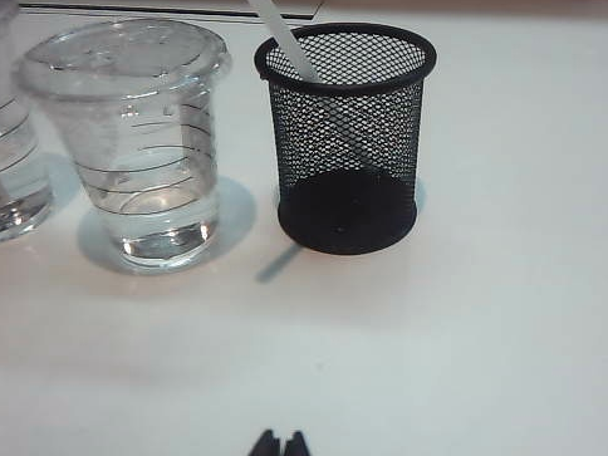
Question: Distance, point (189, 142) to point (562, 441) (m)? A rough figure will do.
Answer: 0.21 m

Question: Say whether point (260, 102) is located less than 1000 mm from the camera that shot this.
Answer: yes

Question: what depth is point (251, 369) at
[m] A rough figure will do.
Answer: 0.26 m

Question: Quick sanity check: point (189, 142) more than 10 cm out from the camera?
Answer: yes

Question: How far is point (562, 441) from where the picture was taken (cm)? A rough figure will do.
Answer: 22 cm

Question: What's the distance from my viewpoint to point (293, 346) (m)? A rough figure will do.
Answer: 0.27 m

